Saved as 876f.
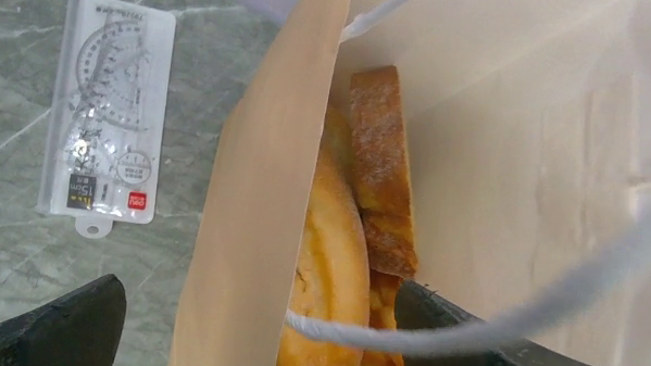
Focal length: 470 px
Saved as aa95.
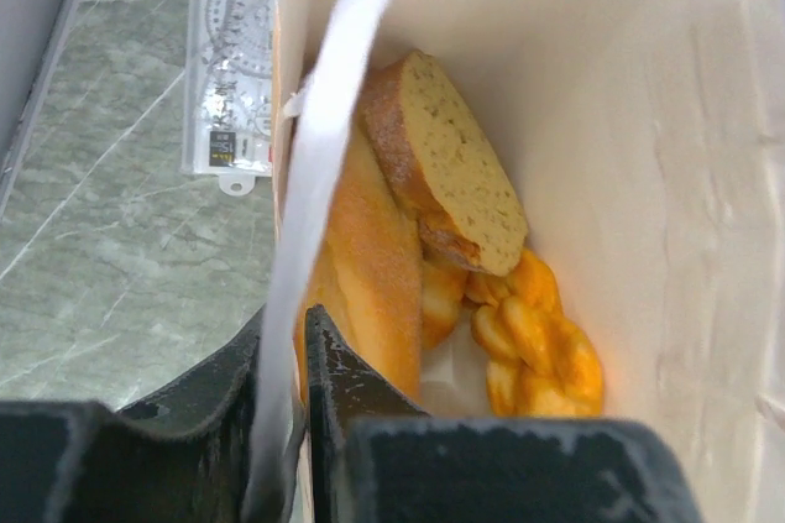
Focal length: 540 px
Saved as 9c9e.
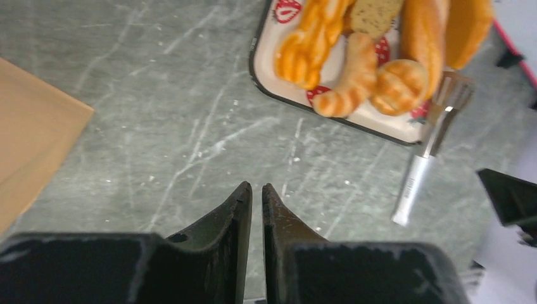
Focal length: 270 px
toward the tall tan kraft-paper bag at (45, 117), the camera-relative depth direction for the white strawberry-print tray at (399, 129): closer
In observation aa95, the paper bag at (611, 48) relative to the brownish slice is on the right.
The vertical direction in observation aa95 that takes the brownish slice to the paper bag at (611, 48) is up.
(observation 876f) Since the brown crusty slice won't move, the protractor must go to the right in the image to meet it.
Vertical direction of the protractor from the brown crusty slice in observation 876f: up
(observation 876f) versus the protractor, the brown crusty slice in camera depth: closer
